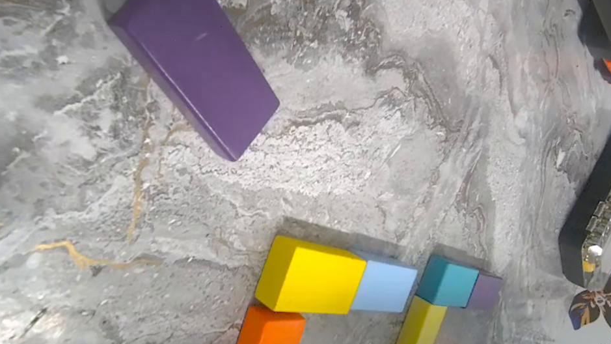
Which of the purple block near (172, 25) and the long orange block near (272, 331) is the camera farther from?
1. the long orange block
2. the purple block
1
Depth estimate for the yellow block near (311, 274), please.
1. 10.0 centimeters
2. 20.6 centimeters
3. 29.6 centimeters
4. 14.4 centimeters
2
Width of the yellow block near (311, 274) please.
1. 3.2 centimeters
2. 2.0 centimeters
1
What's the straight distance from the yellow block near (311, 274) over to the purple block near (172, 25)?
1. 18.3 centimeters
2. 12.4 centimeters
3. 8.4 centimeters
2
